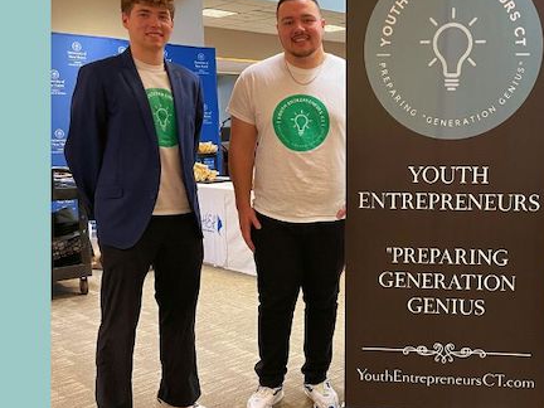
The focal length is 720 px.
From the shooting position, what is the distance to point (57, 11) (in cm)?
936

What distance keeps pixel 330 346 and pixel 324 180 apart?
2.44 feet

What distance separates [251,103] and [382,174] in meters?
0.59

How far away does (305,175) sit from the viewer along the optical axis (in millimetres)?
2812

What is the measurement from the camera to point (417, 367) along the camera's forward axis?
277 cm

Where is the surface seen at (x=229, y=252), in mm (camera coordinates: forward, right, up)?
(5979, -337, -394)

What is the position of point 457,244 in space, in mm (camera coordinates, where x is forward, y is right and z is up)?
(2659, 699, -157)

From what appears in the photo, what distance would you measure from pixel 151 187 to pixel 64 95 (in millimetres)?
5927

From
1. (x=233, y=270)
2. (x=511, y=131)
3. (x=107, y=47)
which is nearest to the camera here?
(x=511, y=131)

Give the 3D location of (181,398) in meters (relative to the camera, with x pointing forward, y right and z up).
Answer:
(2.96, -0.35, -0.77)

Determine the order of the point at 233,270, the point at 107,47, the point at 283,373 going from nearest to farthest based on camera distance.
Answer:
the point at 283,373 < the point at 233,270 < the point at 107,47

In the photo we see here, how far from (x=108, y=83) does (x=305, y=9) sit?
780 millimetres

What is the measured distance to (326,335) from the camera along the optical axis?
3046 mm

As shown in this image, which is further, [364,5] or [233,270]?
[233,270]

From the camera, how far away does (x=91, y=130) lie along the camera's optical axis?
8.62ft

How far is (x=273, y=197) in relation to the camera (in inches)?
112

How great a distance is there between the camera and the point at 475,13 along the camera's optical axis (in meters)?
2.52

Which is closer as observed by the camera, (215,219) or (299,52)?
(299,52)

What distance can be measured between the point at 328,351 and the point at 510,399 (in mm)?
782

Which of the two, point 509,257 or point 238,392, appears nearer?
point 509,257

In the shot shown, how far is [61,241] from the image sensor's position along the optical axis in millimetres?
5315

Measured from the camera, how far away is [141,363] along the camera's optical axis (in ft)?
12.4

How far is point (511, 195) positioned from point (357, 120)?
65 centimetres
